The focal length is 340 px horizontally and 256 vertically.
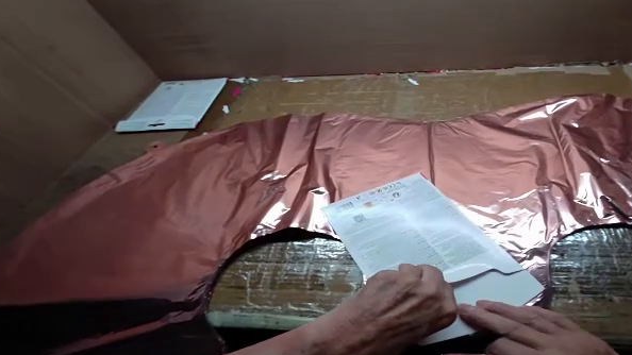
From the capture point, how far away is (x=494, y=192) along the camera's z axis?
0.36 metres

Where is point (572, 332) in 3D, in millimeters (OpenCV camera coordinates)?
(187, 153, 197)

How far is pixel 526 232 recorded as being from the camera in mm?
303

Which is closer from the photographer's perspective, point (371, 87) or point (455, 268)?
point (455, 268)

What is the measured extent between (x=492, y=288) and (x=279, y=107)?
1.690ft

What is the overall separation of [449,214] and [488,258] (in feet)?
0.26

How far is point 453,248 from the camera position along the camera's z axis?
1.039 feet

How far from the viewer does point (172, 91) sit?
0.77m

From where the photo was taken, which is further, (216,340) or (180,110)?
(180,110)

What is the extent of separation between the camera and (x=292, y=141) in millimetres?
530

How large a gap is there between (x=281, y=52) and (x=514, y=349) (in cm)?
68.6

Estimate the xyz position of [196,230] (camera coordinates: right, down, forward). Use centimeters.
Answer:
(-13.6, 8.7, 44.4)

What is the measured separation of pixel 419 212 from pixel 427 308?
0.17 meters

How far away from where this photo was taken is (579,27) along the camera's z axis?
0.51 m

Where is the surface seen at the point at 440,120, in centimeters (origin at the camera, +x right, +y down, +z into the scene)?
(18.7, -11.5, 49.2)

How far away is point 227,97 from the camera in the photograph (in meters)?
0.71

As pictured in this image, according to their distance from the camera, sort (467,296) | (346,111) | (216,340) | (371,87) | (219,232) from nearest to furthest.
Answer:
1. (467,296)
2. (216,340)
3. (219,232)
4. (346,111)
5. (371,87)

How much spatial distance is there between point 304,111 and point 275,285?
379mm

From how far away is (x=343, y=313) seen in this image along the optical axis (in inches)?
8.64

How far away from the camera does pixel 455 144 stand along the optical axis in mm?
441

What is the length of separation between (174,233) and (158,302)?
10.8 centimetres

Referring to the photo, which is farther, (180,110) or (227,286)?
(180,110)

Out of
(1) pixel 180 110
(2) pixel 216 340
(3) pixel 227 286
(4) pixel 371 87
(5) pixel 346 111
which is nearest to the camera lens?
(2) pixel 216 340
